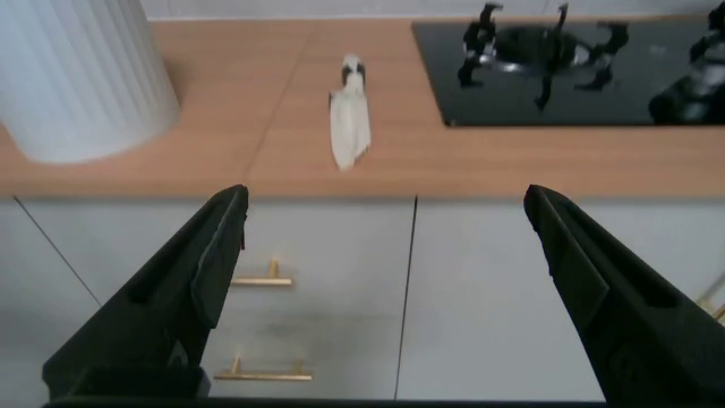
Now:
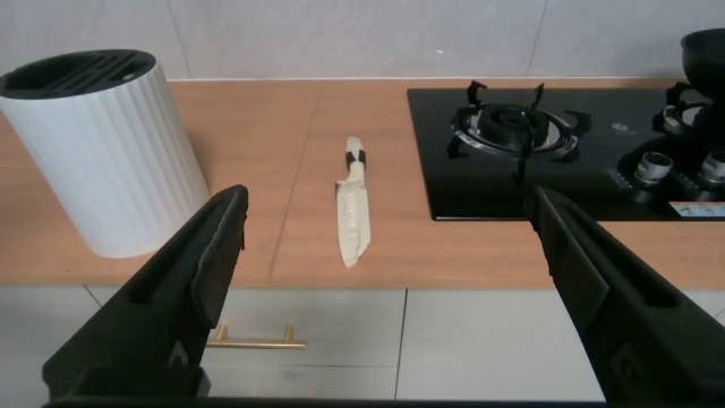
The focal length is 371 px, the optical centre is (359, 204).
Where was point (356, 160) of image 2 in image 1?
[353, 71]
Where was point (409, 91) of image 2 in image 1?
[413, 23]
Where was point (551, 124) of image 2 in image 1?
[578, 46]
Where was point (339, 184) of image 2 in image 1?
[333, 95]
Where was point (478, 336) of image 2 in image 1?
[500, 273]
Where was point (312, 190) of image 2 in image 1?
[301, 104]
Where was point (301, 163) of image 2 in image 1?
[290, 82]
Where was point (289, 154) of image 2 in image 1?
[276, 75]
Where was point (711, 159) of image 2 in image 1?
out of view
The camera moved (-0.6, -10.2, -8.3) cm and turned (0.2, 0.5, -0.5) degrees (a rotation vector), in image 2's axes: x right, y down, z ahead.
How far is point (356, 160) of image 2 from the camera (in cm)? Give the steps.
Same point in image 1: (353, 71)
Lens distortion: small
With the camera's turn undone = (353, 71) rotated by (-0.2, -0.5, 0.5) degrees = (351, 72)
Shift in y = 72 - 160 = -88 px
Pixels from centre = 72 - 204 = -132 px
Depth = (focal length × move down - pixels from centre × move ahead) / shift = (371 × (-10.2) - (-132) × (-8.3)) / (-88) = (-3784.2 - 1095.6) / (-88) = -4879.8 / (-88) = 55.5 cm
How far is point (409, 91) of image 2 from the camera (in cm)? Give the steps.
Same point in image 1: (413, 23)
Lens distortion: small
With the camera's turn undone = (413, 23) rotated by (-0.2, -0.5, 0.5) degrees = (411, 25)
Shift in y = 25 - 91 = -66 px
Pixels from centre = 25 - 204 = -179 px
Depth = (focal length × move down - pixels from centre × move ahead) / shift = (371 × (-10.2) - (-179) × (-8.3)) / (-66) = (-3784.2 - 1485.7) / (-66) = -5269.9 / (-66) = 79.8 cm
